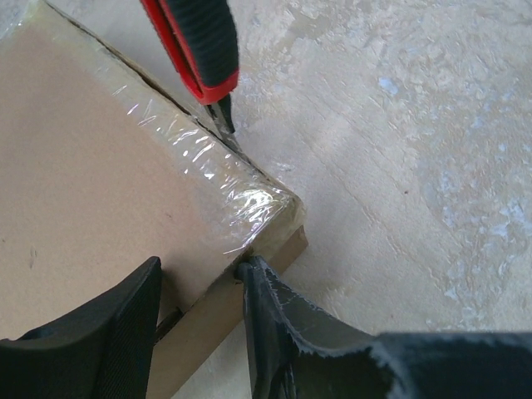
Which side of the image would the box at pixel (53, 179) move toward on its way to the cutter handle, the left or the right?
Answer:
right
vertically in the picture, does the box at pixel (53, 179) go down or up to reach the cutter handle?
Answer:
up
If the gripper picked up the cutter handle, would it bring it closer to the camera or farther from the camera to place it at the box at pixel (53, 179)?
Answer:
farther
